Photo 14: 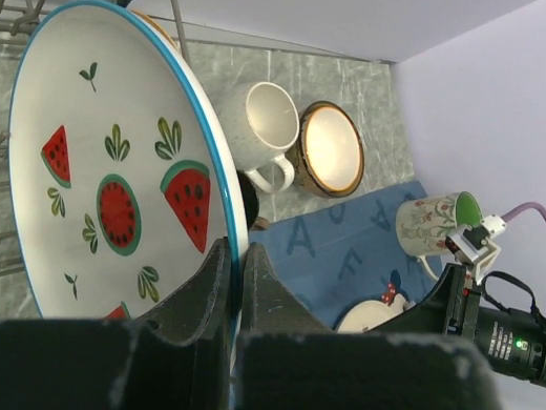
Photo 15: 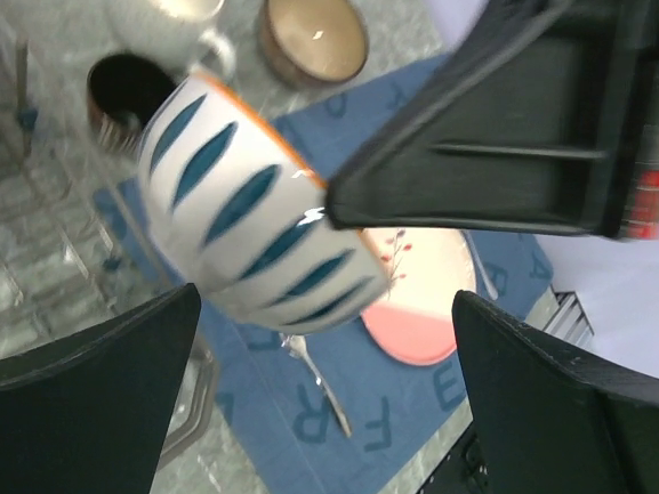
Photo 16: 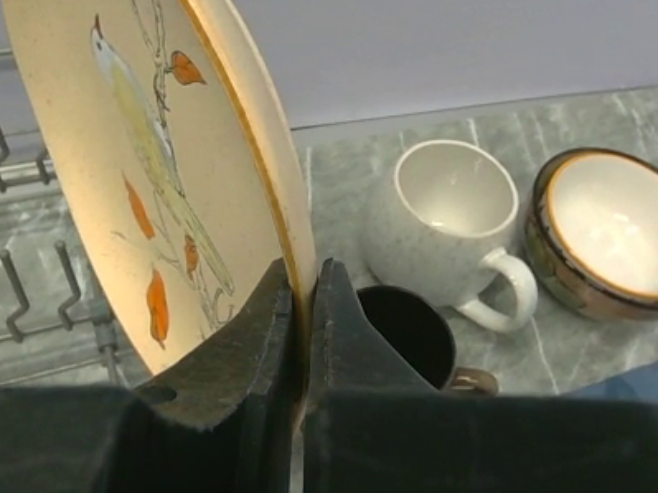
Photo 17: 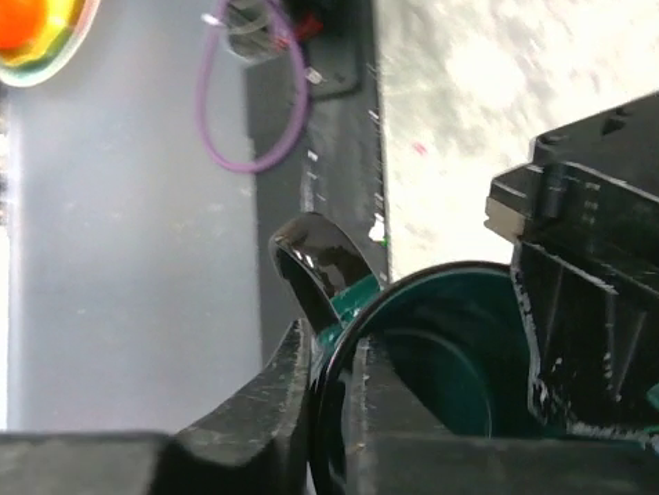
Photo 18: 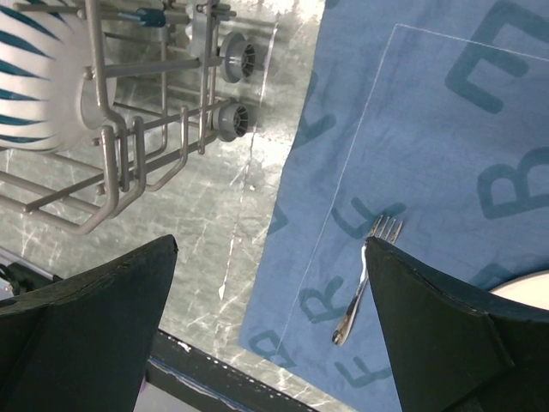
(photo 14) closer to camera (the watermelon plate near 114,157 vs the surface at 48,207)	The watermelon plate near 114,157
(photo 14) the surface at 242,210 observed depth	13.4 centimetres
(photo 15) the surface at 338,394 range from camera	48.7 centimetres
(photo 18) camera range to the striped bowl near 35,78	19.3 centimetres
